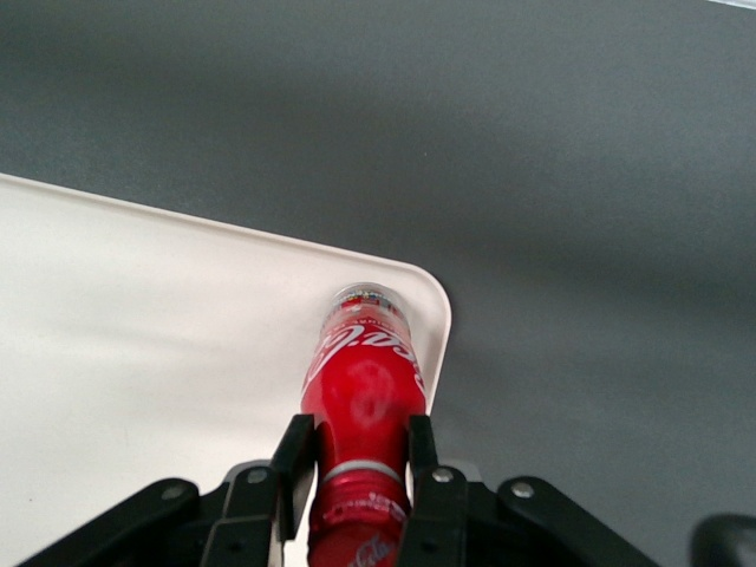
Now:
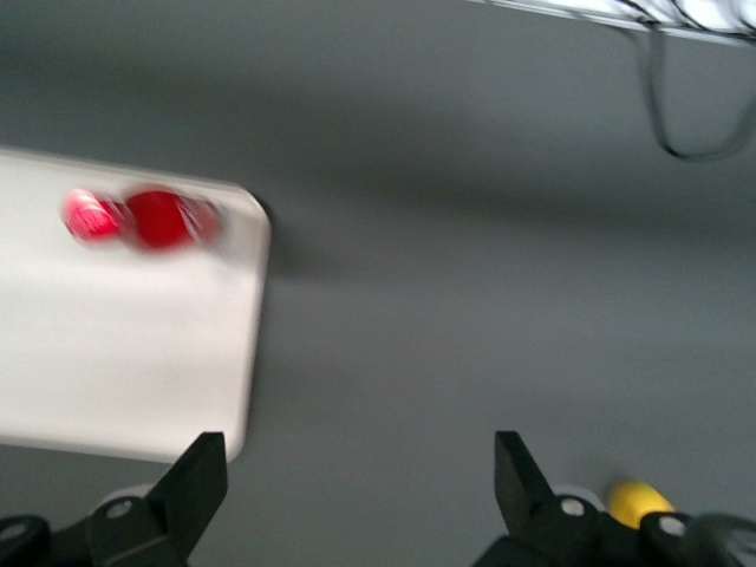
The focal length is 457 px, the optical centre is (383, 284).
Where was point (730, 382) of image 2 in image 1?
out of view
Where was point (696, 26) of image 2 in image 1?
out of view
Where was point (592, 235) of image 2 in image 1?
out of view
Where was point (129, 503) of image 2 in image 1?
on the gripper
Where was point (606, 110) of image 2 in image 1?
out of view
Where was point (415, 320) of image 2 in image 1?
[679, 488]
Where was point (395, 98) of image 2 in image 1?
[676, 159]
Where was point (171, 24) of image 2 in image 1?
[364, 37]
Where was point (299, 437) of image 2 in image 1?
out of view
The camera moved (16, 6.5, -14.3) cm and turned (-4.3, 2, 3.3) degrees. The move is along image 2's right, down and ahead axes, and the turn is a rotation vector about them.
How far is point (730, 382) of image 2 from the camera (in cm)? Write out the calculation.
Match in image 1: out of view, so can't triangulate
Estimated depth ~ 49.3 cm
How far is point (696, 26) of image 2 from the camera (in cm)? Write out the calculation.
Match in image 1: out of view, so can't triangulate
Estimated depth ~ 43.7 cm
